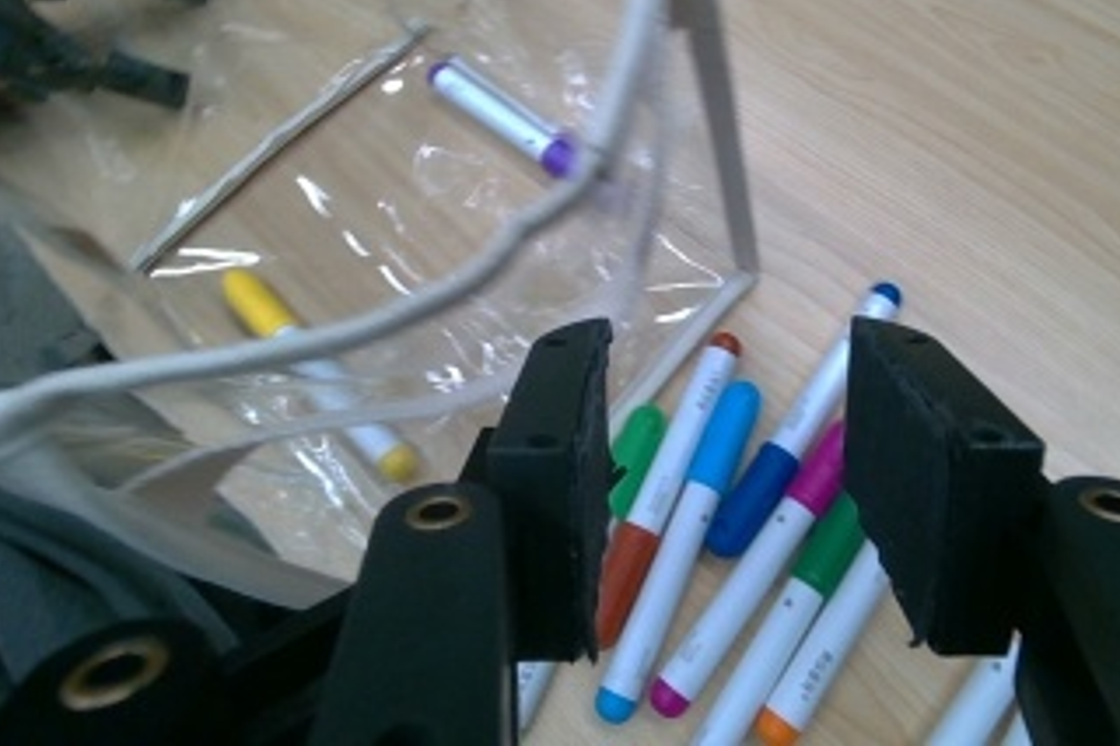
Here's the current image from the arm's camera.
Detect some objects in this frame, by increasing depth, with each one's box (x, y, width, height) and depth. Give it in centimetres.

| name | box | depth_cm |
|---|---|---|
| orange marker | [756, 539, 133, 207] | 26.4 |
| purple marker | [651, 420, 193, 298] | 26.7 |
| green marker | [696, 494, 168, 248] | 28.2 |
| orange marker | [595, 333, 147, 315] | 28.5 |
| blue marker | [707, 284, 196, 273] | 28.9 |
| blue marker | [595, 382, 165, 343] | 29.6 |
| green marker | [609, 403, 59, 119] | 30.3 |
| yellow marker | [224, 270, 196, 213] | 35.3 |
| purple marker | [427, 56, 147, 123] | 39.1 |

